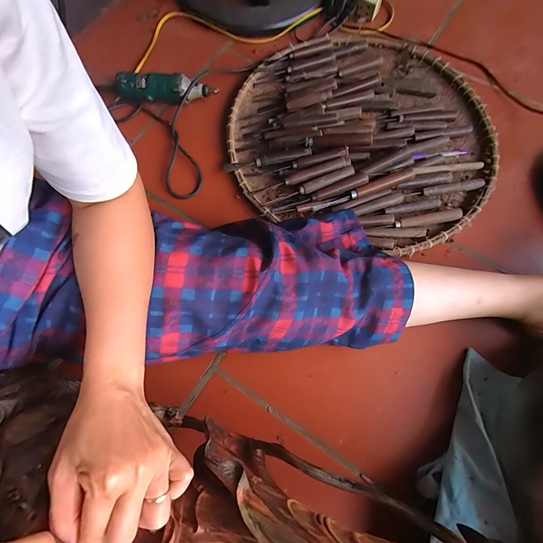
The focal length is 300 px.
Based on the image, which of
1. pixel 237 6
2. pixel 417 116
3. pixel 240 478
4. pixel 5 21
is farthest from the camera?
pixel 237 6

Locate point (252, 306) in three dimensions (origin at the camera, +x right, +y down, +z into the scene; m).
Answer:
(-0.023, 0.042, 0.356)

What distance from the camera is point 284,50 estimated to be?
2.219ft

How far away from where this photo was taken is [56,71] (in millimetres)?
200

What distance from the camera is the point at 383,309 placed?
0.407 meters

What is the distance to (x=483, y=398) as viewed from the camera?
45.2cm

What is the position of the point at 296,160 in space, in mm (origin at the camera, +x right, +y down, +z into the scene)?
(48, -208, 557)

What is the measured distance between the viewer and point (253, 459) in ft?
1.040

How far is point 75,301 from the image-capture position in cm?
32.2

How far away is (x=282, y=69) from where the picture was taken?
2.179ft

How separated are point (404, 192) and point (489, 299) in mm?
239

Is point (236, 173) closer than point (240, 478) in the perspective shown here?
No

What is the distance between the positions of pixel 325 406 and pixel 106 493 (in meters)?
0.323

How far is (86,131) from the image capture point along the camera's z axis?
0.792 feet

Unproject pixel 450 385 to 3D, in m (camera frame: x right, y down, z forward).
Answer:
(0.280, 0.177, 0.462)

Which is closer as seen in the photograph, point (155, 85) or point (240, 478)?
point (240, 478)

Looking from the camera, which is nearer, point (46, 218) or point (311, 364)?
point (46, 218)

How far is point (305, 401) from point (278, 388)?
46 mm

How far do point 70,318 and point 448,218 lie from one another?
0.595 meters

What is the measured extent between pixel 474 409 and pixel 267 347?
1.009ft

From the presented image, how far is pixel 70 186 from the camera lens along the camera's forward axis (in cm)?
27.1

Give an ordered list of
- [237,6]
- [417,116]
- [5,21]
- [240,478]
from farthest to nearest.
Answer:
[237,6], [417,116], [240,478], [5,21]

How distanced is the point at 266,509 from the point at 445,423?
0.339m
